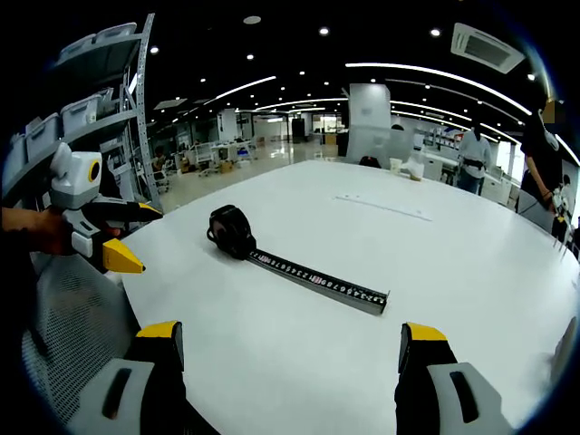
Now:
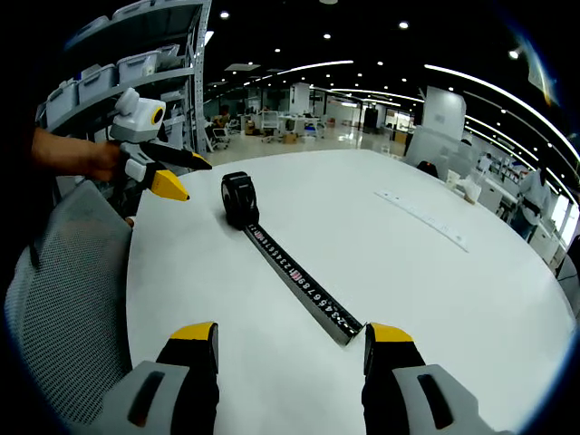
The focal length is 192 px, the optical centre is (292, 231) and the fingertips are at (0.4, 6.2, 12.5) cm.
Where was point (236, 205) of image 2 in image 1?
[235, 237]
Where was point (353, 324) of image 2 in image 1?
[380, 296]
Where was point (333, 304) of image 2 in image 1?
[358, 288]
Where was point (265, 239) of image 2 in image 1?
[272, 260]
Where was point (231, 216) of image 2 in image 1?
[234, 248]
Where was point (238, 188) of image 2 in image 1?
[233, 220]
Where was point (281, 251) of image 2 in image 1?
[293, 265]
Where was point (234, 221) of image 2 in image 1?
[238, 252]
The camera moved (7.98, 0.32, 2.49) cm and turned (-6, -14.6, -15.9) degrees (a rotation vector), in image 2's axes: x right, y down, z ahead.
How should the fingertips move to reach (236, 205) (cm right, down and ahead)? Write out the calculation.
In image 1: (235, 237)
Lens distortion: small
Corrected for the turn = (235, 237) rotated by (6, 14.6, 15.9) degrees = (288, 208)
Shift in x = 288 − 236 = 52 px
Pixels from centre = 288 − 292 = -4 px
Depth = (focal length × move right − pixels from centre × move ahead) ÷ shift = (192 × 7.98 − (-4) × 2.49) ÷ 52 = (1532.16 − (-9.96)) ÷ 52 = 1542.12 ÷ 52 = 29.7 cm
Right of the camera ≈ -9.1 cm
Down from the camera ≈ -4.2 cm
Offset = (right, down, depth) − fingertips = (-9.1, -4.2, 29.7) − (0.4, 6.2, 12.5) = (-9.5, -10.4, 17.2) cm
Between the fingers? no
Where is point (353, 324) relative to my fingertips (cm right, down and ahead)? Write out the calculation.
In image 1: (380, 296)
Lens distortion: noticeable, but triangulation still works here
Corrected for the turn = (380, 296) rotated by (6, 14.6, 15.9) degrees = (420, 313)
Shift in x = 420 − 353 = 67 px
Pixels from centre = 420 − 292 = 128 px
Depth = (focal length × move right − pixels from centre × move ahead) ÷ shift = (192 × 7.98 − 128 × 2.49) ÷ 67 = (1532.16 − 318.72) ÷ 67 = 1213.44 ÷ 67 = 18.1 cm
Right of the camera ≈ 6.4 cm
Down from the camera ≈ 10.0 cm
Offset = (right, down, depth) − fingertips = (6.4, 10.0, 18.1) − (0.4, 6.2, 12.5) = (6.0, 3.8, 5.6) cm
Between the fingers? no
